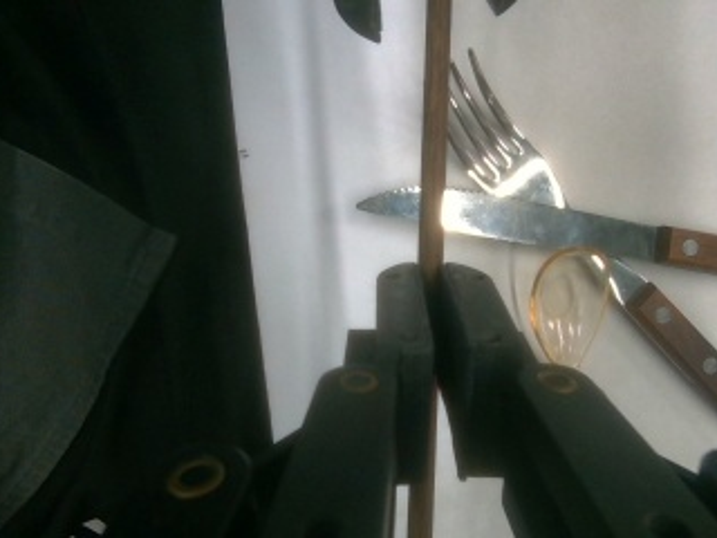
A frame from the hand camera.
In this picture, how far from the camera is the spot at pixel (14, 303)?
The camera is 207 mm from the spot at pixel (14, 303).

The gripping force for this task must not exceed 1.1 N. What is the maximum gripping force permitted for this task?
The maximum permitted gripping force is 1.1 N.

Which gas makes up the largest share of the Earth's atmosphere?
Nitrogen makes up the largest share of the Earth's atmosphere.

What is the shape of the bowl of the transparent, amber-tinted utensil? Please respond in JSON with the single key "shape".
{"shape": "oval"}

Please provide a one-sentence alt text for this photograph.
A dark gripper holds a slender wooden stick above a white surface on which a fork, a knife and a transparent amber spoon lie.

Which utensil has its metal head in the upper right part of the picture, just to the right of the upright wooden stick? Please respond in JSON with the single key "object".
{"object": "fork"}

